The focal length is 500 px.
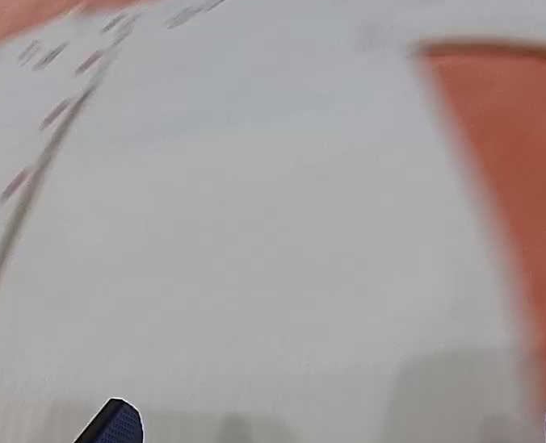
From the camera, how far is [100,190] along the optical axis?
0.244 metres

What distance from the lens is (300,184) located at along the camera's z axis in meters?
0.220

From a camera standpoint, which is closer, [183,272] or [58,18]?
[183,272]

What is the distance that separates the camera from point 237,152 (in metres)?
0.246

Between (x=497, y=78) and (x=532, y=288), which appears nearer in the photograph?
(x=532, y=288)

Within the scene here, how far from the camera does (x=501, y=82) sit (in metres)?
0.278

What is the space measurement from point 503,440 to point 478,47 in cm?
27.7

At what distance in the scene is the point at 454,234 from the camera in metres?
0.181

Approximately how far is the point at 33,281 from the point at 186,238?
7.5 cm

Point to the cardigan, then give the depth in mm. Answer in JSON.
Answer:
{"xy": [221, 230], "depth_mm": 208}

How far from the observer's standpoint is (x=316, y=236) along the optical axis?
0.195m

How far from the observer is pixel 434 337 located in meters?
0.151

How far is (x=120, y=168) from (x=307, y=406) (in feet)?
0.546

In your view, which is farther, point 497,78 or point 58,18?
point 58,18

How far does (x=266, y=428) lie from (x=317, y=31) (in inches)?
11.11

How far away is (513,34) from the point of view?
1.002 feet

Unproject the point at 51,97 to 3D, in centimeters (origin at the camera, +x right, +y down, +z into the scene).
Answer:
(-17.1, -9.6, 34.6)

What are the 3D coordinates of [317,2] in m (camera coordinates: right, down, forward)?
(0.031, -0.181, 0.379)
